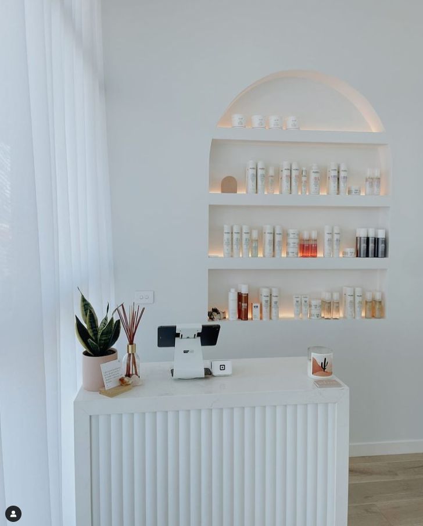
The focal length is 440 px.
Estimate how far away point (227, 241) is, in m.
2.848
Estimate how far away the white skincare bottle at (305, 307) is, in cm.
295.9
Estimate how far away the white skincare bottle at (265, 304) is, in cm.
290.2
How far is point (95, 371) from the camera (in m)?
1.634
